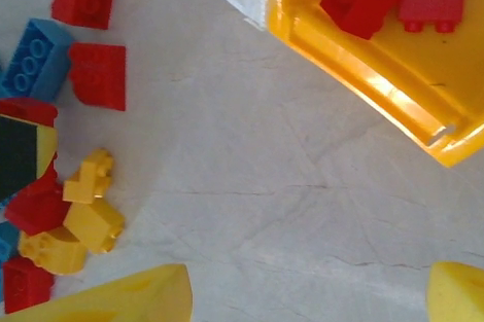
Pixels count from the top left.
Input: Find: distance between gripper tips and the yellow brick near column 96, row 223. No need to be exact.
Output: 26 centimeters
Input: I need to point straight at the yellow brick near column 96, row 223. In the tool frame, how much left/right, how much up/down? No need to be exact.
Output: 16 centimeters to the left / 12 centimeters down
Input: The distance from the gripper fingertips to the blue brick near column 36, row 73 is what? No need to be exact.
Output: 30 centimeters
